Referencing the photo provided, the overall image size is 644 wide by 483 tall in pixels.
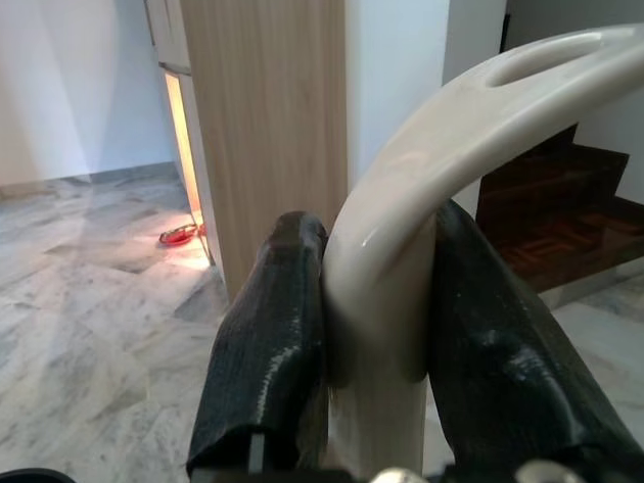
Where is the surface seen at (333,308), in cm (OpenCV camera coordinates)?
(0.2, 1.1, 6.9)

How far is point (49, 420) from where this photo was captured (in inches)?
39.09

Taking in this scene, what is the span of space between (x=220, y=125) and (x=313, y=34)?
1.136 ft

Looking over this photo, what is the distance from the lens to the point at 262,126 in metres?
1.126

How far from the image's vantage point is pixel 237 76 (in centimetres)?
104.9

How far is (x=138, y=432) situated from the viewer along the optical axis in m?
0.959

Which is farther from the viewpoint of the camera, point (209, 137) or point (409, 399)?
point (209, 137)

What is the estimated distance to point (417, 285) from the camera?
65 millimetres

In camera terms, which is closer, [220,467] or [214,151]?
[220,467]

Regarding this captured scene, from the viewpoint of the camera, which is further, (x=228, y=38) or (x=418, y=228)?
(x=228, y=38)

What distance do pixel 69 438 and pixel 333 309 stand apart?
1.143m

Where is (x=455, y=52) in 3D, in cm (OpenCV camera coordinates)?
(27.3, -38.7, 82.7)

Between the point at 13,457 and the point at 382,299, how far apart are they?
118.7cm

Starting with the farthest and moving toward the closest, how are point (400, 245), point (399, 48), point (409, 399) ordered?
1. point (399, 48)
2. point (409, 399)
3. point (400, 245)

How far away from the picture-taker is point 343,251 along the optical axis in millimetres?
67

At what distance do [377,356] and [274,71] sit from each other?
1.121 meters

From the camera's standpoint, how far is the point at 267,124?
3.706 feet

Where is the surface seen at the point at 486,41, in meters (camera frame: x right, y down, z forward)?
(0.342, -0.417, 0.841)

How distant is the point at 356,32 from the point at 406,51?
22.1 cm

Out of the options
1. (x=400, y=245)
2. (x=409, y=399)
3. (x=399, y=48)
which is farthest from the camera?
(x=399, y=48)

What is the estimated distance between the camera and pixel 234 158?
113.5 cm

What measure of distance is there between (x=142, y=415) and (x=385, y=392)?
109.7 centimetres

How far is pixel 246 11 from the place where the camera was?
998 millimetres
